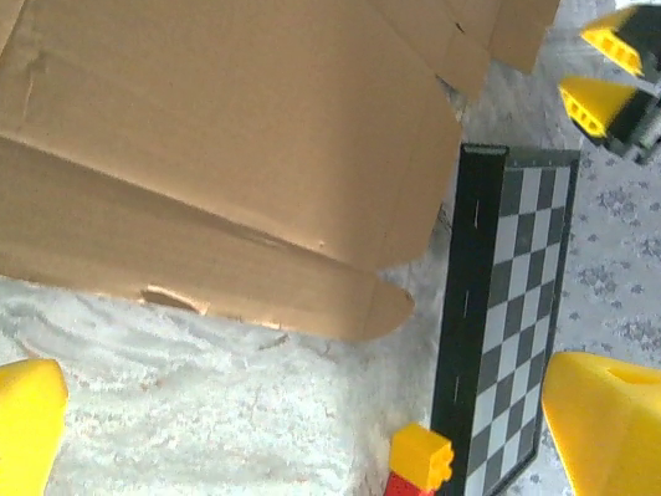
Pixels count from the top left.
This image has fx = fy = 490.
the black-and-white checkered board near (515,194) sideways correction (centimetres; use signs: + is right)	+18.5
left/right shift for the cardboard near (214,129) (centimetres; positive means right)	-4.3
end effector to the cardboard axial (centimetres)	16.8
